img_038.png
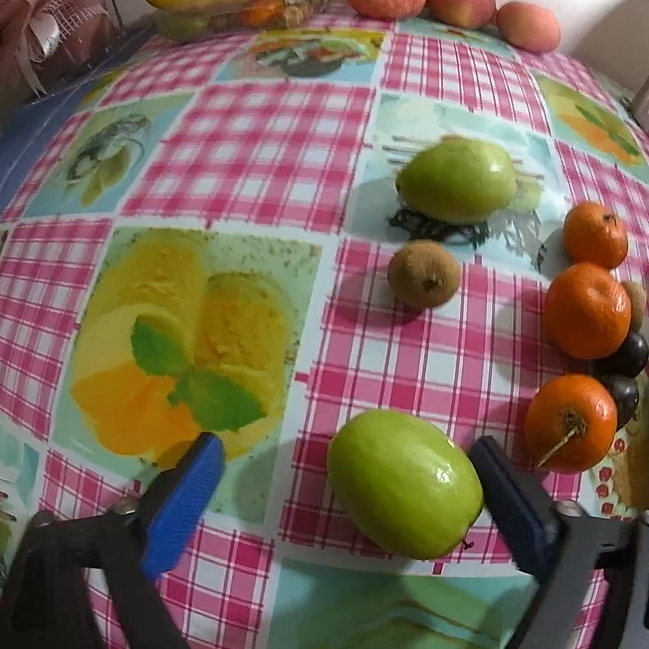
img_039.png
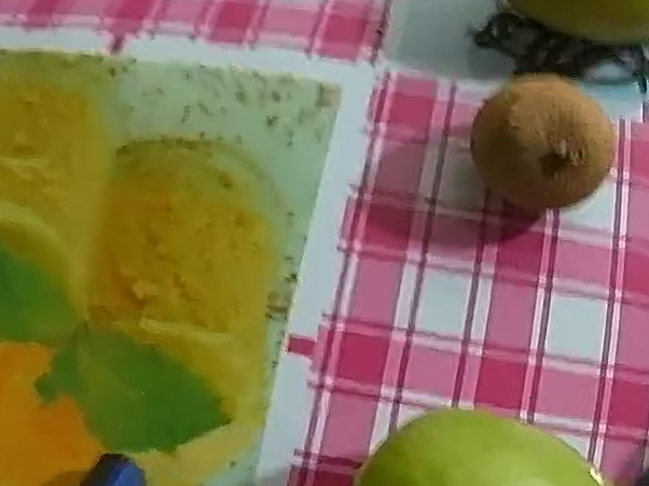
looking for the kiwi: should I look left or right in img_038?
right

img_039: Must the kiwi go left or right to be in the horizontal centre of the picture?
left

